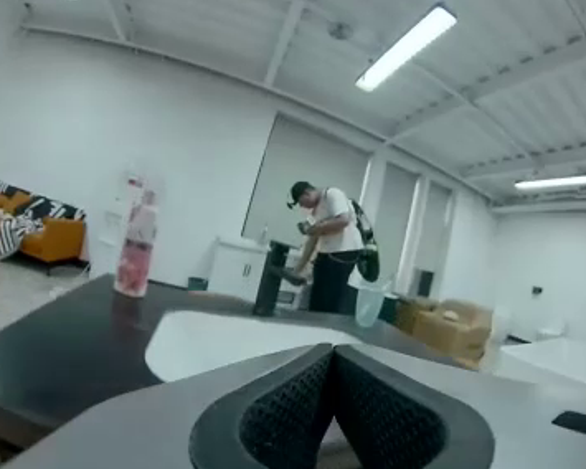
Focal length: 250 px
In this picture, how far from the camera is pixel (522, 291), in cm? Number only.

342.5

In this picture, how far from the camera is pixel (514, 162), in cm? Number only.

277.4

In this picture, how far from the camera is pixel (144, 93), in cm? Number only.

268.7

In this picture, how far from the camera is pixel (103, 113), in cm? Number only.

256.1

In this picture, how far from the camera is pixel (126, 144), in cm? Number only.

267.4

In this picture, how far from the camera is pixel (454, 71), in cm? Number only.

187.0

